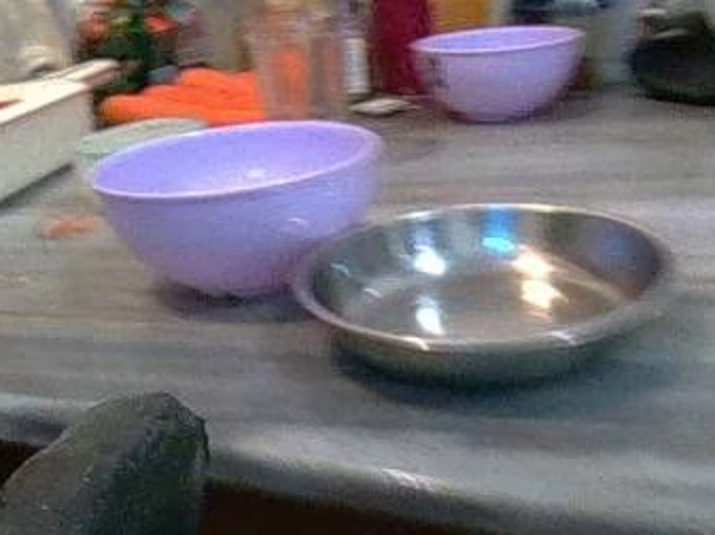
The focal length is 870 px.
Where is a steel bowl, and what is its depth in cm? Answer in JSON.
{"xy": [486, 289], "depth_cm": 38.5}
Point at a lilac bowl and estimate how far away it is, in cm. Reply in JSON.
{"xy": [230, 204], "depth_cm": 35.8}
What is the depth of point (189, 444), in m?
0.097
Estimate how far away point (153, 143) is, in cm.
45.4
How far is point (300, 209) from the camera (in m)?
0.369
